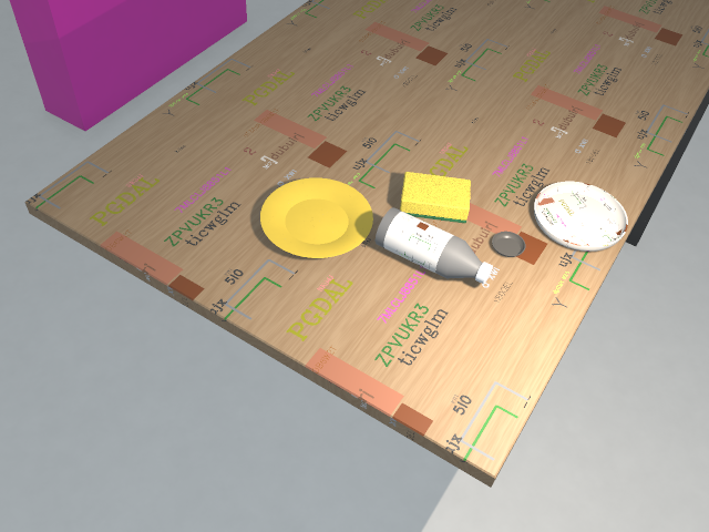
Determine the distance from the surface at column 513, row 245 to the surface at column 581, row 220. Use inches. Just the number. 5
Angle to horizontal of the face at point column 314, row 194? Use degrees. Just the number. 20
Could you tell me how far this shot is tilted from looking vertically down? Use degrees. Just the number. 41
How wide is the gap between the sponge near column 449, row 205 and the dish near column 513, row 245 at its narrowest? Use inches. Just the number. 2
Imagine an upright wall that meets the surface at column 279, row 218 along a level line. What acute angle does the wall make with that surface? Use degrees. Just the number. 69
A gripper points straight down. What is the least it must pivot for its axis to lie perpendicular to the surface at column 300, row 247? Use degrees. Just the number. 16
